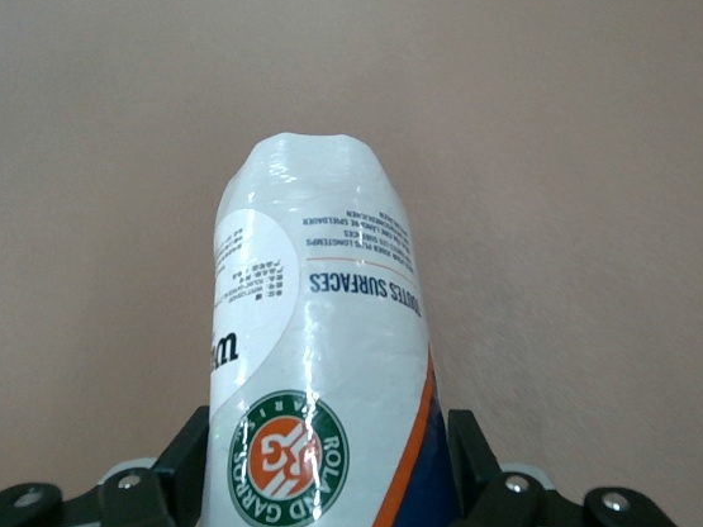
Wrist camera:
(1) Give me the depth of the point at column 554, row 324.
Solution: 19.2 cm
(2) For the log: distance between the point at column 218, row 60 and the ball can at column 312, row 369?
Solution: 28.4 cm
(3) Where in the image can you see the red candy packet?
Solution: I can't find the red candy packet in this picture.
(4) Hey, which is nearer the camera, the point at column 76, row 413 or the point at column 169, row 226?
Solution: the point at column 76, row 413
